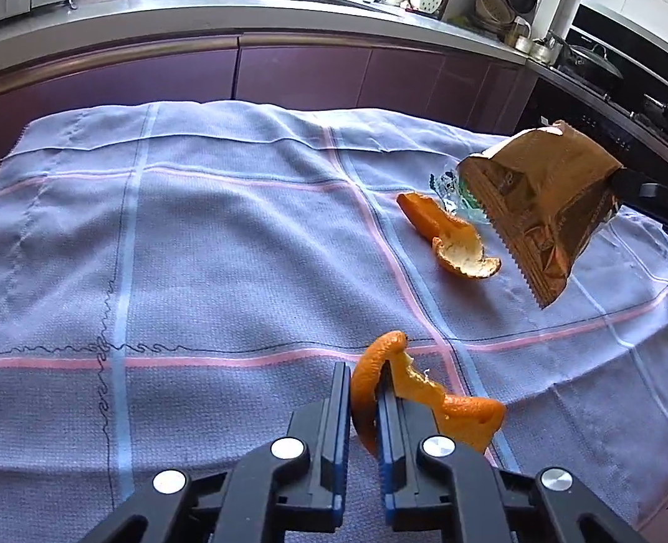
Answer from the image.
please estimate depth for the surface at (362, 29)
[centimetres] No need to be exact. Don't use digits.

seventy-one centimetres

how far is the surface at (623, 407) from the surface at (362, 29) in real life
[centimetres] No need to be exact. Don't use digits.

eighty-one centimetres

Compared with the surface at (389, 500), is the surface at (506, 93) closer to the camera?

no

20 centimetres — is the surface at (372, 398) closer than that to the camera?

yes

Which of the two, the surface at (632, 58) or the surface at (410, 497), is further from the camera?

the surface at (632, 58)

